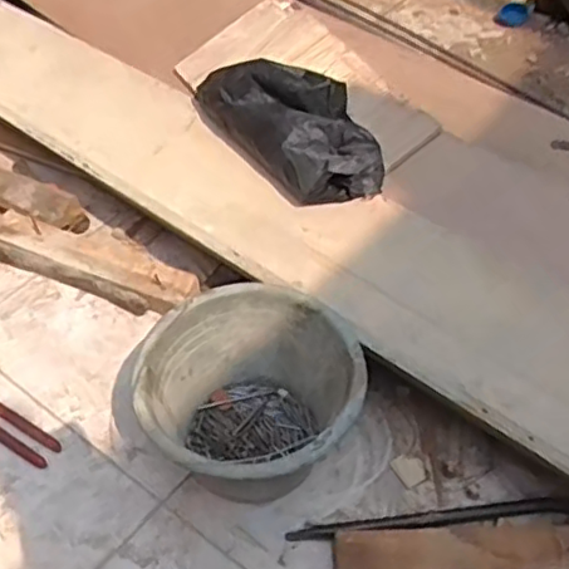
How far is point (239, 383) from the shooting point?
3.105ft

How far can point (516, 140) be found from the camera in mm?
1116

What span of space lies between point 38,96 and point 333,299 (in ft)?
2.156

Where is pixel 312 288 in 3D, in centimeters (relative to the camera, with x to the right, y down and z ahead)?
(3.8, 0.5, 103.0)

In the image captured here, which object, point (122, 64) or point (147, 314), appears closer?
point (147, 314)

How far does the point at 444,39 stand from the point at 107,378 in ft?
3.270

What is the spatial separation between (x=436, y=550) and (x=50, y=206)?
0.734 m

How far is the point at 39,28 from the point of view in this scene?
136.8cm

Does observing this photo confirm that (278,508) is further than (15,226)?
No

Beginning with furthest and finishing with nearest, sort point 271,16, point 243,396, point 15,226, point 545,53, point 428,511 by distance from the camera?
point 545,53, point 271,16, point 15,226, point 243,396, point 428,511

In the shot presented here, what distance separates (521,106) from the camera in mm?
1103

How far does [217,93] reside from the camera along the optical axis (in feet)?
3.632

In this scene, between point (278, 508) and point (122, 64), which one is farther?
point (122, 64)

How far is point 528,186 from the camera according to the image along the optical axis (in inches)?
39.38

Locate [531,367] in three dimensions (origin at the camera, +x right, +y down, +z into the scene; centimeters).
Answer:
(29.5, 9.9, 88.7)

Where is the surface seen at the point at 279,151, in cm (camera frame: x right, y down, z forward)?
(-0.7, -18.8, 105.7)

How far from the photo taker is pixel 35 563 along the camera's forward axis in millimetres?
808

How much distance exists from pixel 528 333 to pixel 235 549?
42.8cm

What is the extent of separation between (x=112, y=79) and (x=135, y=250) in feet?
1.125

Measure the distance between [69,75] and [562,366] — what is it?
0.931m

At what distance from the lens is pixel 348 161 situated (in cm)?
101.8

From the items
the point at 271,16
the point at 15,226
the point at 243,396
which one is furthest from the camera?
the point at 271,16

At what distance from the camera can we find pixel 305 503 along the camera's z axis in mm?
869
